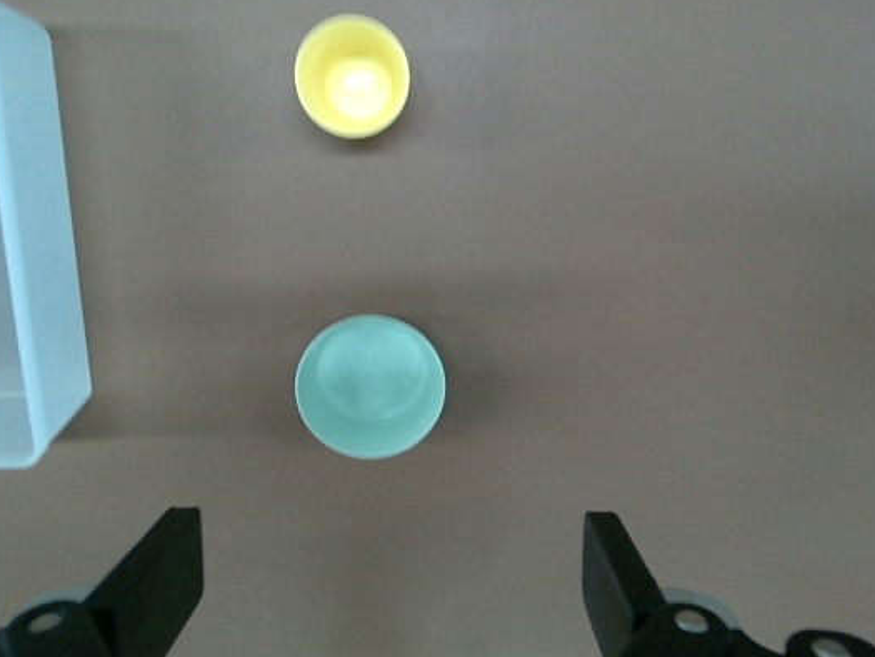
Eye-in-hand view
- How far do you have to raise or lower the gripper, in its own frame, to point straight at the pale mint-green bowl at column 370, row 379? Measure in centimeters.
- Go 6.2cm down.
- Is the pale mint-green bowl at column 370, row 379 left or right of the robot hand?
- Going by the photo, left.
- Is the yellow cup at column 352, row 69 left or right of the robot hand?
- Going by the photo, left.
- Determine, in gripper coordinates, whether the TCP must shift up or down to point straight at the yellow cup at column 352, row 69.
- Move up.
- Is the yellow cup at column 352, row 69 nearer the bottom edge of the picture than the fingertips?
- No.
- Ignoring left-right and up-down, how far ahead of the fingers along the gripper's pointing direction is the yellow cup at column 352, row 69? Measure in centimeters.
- Around 35.9cm to go.
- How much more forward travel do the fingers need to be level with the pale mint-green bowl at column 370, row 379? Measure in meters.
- Estimated 0.396m.
